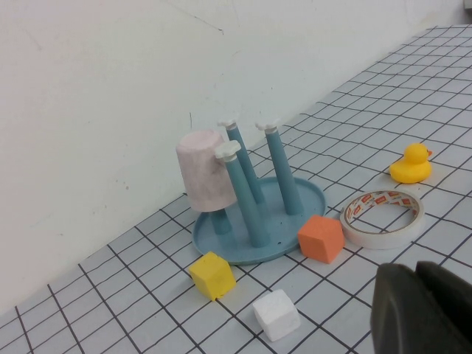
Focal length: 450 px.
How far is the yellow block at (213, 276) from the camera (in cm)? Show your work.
Real span ≈ 4.8 cm
Edge pixels: (198, 260), (227, 292)
Span in the image = √((227 - 198)² + (292 - 260)²) = 43 px
Distance from the camera = focal length × real span / span in the image = 450 × 4.8 / 43 = 50.2 cm
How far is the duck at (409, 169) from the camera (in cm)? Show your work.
Real span ≈ 5.2 cm
Edge pixels: (399, 181), (428, 150)
Span in the image = √((428 - 399)² + (181 - 150)²) = 42 px
Distance from the camera = focal length × real span / span in the image = 450 × 5.2 / 42 = 55.7 cm
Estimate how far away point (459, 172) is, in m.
0.576
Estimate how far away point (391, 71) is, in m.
0.958
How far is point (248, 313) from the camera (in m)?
0.476
